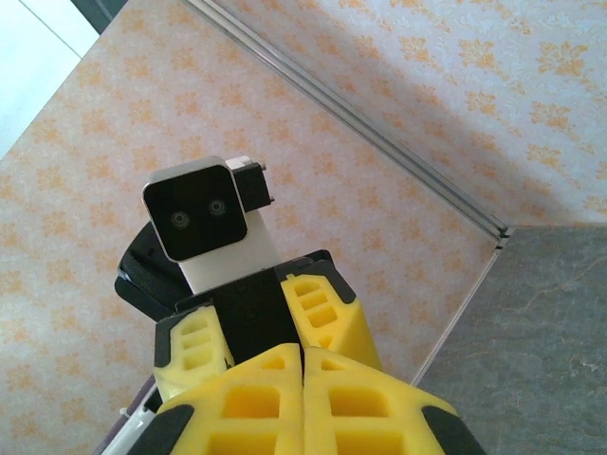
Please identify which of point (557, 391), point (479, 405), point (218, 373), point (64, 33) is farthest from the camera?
point (64, 33)

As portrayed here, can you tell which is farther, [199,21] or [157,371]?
[199,21]

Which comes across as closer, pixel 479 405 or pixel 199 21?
pixel 479 405

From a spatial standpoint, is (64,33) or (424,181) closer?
(424,181)

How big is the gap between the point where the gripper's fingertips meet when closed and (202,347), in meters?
0.06

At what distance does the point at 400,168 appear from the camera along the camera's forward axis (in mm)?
834

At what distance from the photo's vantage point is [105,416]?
0.75 metres

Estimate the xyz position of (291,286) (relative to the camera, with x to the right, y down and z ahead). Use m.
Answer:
(-0.007, 0.028, 0.164)

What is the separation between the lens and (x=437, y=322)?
2.786 ft

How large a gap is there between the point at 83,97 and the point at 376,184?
2.084 feet

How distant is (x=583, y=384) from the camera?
1.504 feet

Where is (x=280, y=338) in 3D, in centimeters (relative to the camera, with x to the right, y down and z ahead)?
(-1.3, 5.5, 17.6)

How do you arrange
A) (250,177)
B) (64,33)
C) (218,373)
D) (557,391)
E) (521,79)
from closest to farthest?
1. (218,373)
2. (250,177)
3. (521,79)
4. (557,391)
5. (64,33)

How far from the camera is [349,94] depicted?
2.482ft

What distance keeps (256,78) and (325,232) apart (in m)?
0.36

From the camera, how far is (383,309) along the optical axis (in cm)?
83.1

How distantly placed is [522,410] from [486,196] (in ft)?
1.39

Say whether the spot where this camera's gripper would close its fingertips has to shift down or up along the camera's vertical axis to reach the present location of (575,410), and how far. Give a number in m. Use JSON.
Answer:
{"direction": "down", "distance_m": 0.191}

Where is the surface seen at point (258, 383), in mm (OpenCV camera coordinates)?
(-9, 31, 71)

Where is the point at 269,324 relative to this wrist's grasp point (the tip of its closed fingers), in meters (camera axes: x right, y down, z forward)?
(-0.018, 0.013, 0.084)

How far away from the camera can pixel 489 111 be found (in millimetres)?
536

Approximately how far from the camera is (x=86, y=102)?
0.75 m

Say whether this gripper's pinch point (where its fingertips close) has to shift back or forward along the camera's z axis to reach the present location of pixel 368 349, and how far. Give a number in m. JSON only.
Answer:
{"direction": "forward", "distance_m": 0.046}

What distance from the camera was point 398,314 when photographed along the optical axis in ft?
2.74

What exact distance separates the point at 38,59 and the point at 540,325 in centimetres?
272.8

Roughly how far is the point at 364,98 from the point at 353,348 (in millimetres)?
678

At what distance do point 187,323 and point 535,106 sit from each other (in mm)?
506
